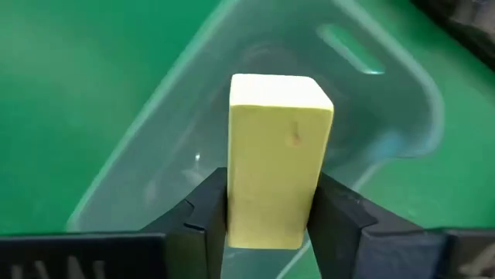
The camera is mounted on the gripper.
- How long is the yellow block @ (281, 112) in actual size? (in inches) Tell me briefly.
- Lengthwise, the yellow block @ (281, 112) comes in at around 2.5 inches.
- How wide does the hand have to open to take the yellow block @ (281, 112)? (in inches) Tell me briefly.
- A gripper closing on the yellow block @ (281, 112) needs an opening of about 1.2 inches.
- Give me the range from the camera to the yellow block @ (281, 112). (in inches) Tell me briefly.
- From the viewpoint of this photo, the yellow block @ (281, 112) is 2.9 inches away.
